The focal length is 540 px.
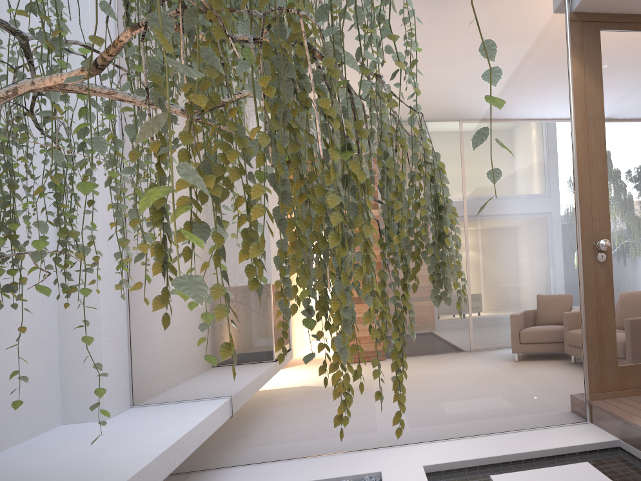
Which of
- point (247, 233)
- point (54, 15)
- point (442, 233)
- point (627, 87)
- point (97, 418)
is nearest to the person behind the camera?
point (247, 233)

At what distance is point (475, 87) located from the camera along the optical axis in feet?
10.7

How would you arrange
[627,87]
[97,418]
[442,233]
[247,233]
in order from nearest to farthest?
[247,233]
[442,233]
[97,418]
[627,87]

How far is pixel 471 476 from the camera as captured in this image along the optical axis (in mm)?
2567

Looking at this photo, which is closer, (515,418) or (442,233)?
(442,233)

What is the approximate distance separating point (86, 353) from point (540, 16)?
311 centimetres

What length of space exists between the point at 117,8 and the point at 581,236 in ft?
9.60

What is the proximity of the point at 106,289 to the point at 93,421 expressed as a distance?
633mm

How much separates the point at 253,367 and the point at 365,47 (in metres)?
2.34

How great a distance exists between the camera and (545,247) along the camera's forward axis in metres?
3.13

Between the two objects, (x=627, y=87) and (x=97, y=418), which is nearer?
(x=97, y=418)

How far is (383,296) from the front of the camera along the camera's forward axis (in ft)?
4.04

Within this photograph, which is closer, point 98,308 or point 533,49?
point 98,308

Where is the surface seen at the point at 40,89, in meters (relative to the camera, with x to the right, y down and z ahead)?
(-0.47, -0.25, 1.12)

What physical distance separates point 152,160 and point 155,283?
67cm

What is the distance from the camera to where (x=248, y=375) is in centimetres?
320

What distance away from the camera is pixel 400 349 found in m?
1.18

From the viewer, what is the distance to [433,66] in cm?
328

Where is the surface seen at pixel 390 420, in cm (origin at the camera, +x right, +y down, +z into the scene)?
(41, 104, 311)

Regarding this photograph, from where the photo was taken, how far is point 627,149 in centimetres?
315

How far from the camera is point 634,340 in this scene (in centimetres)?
303

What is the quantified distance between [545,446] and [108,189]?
266 centimetres

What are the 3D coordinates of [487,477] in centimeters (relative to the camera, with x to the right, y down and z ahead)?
(82, 118, 251)
